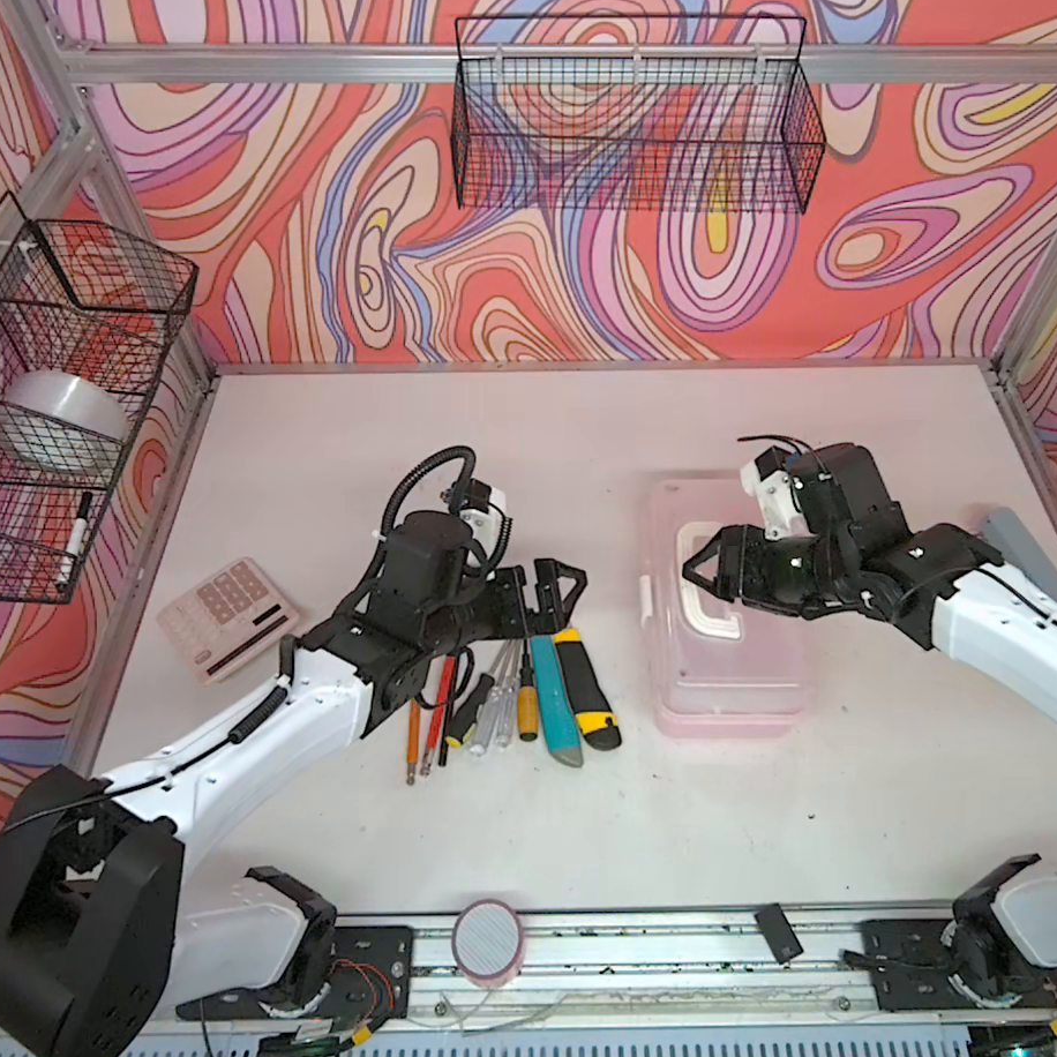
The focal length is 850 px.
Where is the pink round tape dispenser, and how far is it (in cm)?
(489, 944), 71.5 cm
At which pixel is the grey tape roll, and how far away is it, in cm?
(59, 397), 75.5 cm
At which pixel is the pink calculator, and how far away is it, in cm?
(230, 616), 95.1 cm
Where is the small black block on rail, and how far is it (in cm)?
(784, 944), 76.4 cm
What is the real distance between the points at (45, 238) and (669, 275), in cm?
73.7
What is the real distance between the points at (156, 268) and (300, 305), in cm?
32.1
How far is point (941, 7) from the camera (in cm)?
90.8
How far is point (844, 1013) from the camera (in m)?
0.731
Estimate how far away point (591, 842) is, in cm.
82.4
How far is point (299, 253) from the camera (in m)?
1.134
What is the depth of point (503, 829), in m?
0.841
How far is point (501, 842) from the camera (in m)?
0.828
